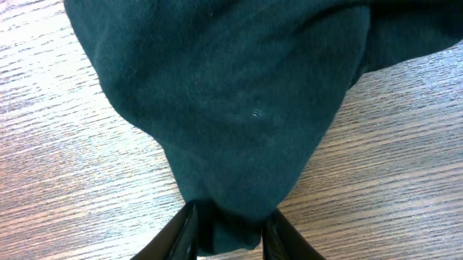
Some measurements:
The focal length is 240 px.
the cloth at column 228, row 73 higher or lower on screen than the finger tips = higher
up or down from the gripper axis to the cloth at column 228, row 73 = up
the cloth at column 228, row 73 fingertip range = 55 mm
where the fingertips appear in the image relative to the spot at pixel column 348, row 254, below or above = above
